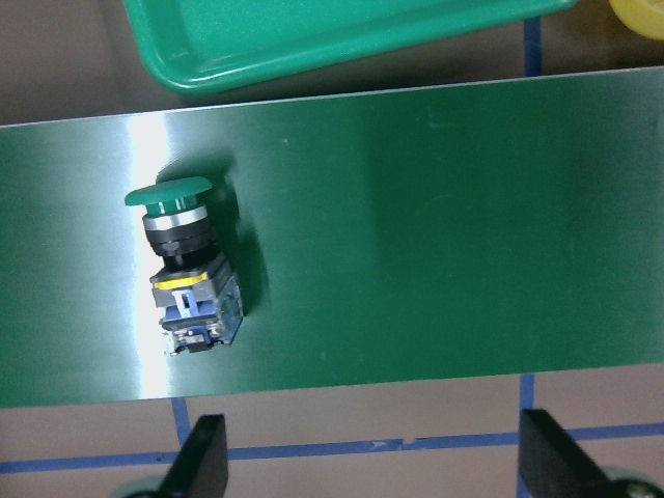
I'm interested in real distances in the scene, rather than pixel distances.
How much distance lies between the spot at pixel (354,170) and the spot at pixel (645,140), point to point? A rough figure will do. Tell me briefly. About 5 in apart.
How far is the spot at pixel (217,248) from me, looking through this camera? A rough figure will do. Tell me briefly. That's 9 in.
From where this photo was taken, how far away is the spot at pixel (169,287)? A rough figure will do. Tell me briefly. It's 8 in away.
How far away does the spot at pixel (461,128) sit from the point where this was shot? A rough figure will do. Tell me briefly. The depth is 9 in.
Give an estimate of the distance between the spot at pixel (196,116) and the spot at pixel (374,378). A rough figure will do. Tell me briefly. Estimated: 6 in.
